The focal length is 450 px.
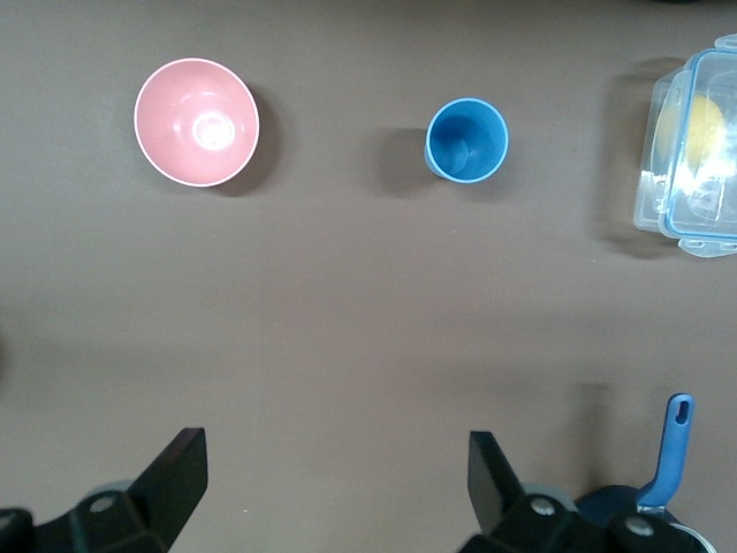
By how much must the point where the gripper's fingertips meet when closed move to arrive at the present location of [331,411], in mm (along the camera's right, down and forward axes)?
(-43, 118, 430)

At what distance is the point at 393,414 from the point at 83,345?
0.412 metres

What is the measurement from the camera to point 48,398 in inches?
22.71

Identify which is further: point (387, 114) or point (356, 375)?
point (356, 375)

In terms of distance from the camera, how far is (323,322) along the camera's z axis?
575 millimetres

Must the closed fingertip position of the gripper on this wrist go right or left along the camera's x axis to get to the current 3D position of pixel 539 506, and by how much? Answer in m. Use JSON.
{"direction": "right", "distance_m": 0.050}

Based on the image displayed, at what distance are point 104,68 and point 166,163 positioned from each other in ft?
0.470

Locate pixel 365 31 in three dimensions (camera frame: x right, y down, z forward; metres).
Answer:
(-0.007, -0.292, 0.524)

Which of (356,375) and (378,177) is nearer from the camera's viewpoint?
(378,177)

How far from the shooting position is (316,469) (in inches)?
23.87

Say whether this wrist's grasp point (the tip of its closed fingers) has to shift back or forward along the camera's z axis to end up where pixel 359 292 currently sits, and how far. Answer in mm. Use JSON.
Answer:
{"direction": "forward", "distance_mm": 407}

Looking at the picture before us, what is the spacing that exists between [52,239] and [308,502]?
47.8cm

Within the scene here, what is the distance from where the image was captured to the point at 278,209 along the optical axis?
55.2cm

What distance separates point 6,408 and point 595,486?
2.646 feet

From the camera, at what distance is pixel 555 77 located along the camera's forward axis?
54.0 cm

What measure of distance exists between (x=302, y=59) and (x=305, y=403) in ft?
1.414

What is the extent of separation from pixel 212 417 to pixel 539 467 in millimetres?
454

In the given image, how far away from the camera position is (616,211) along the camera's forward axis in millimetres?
568

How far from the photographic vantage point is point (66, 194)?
540 millimetres

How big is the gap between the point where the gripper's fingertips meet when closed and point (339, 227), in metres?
0.414

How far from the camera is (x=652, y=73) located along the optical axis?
0.543m

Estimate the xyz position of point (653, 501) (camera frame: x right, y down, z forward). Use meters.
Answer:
(0.347, 0.275, 0.542)

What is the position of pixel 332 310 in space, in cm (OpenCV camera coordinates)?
(-5.0, 4.1, 57.3)

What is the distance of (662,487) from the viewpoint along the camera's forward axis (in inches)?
20.86
